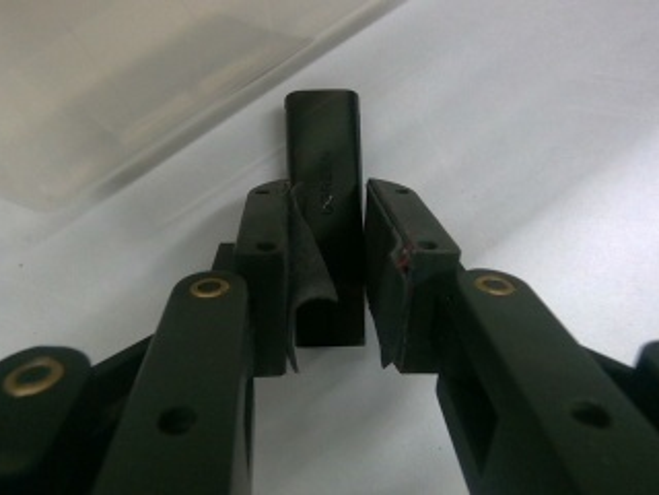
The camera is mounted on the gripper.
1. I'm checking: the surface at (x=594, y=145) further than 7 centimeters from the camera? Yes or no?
yes
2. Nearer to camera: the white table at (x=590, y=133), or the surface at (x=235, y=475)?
That's the surface at (x=235, y=475).
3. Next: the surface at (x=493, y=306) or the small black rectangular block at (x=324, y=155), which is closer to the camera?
The surface at (x=493, y=306) sits closer.
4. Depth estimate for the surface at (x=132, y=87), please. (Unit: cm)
I'd estimate 11.6 centimeters.
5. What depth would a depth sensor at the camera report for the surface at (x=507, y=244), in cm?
11.3 centimeters from the camera.
